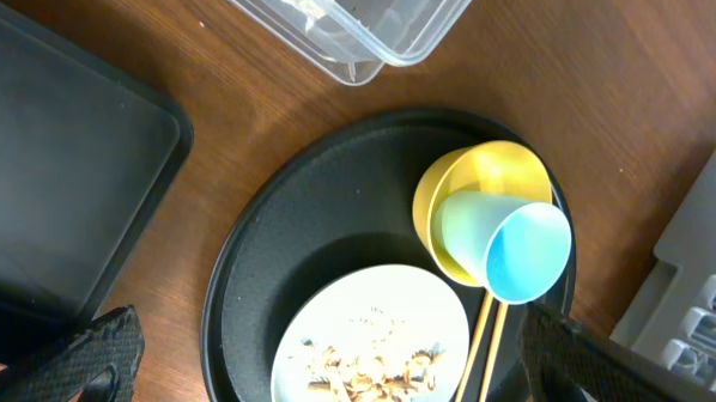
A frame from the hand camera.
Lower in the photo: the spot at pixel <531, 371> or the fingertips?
The spot at pixel <531, 371>

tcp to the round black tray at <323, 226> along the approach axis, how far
About 20.3 centimeters

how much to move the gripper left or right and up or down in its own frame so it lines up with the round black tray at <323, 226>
0.8 centimeters to the left, then 9.7 centimeters down

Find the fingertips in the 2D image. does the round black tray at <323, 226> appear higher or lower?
Higher

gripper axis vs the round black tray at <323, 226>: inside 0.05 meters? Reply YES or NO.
NO

